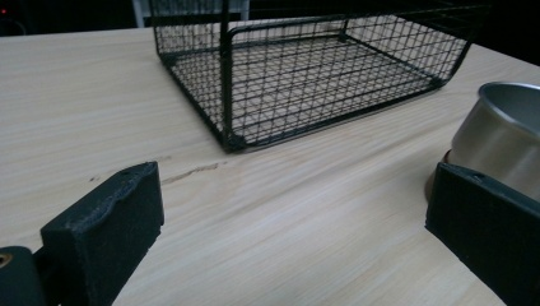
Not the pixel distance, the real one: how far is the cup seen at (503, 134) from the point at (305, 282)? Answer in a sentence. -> Measured in 3D, the distance from the cup seen at (503, 134) to the point at (305, 282) is 0.132m.
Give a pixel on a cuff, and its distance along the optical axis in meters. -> There isn't a cuff in this view.
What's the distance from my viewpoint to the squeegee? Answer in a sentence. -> The camera can't see the squeegee from here.
